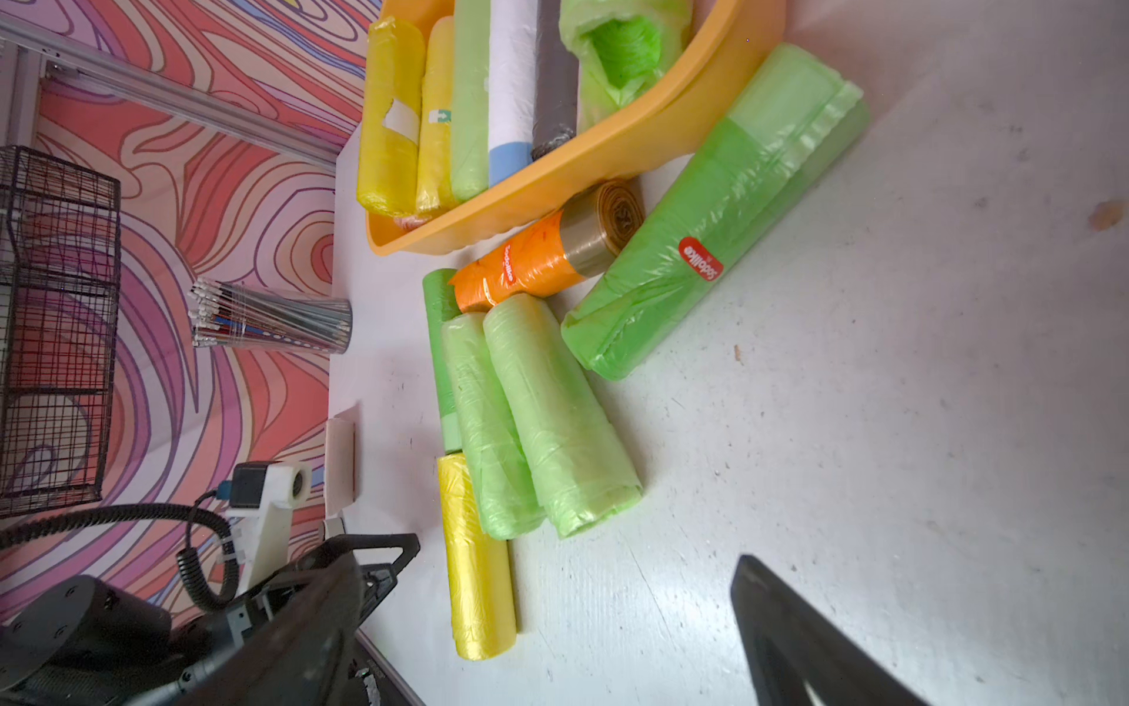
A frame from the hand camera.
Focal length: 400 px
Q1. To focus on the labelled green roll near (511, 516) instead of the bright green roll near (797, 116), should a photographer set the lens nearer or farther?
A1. Farther

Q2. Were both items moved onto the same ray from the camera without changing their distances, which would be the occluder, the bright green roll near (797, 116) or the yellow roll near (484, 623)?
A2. The bright green roll

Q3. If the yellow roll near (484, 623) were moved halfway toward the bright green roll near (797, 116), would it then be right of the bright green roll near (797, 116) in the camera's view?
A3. No

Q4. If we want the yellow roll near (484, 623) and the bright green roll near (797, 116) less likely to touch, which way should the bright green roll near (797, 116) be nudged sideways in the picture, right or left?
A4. Right

